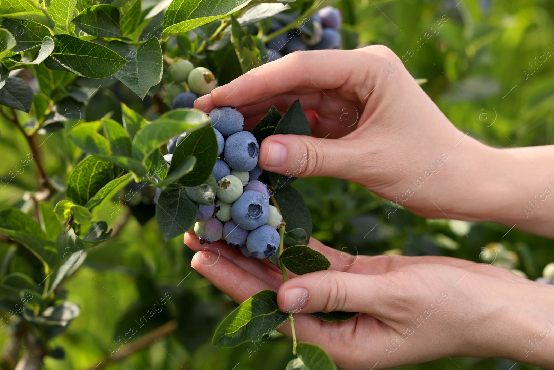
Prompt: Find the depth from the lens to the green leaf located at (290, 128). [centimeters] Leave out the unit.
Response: 23.8

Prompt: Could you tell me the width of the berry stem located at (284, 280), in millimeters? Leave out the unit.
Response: 2

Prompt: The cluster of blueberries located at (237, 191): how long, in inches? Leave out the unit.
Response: 2.4

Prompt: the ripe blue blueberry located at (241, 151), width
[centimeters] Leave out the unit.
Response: 1.5

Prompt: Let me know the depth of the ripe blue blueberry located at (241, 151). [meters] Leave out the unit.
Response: 0.217

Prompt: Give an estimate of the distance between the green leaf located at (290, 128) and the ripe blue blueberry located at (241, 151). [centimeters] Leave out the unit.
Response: 3.1

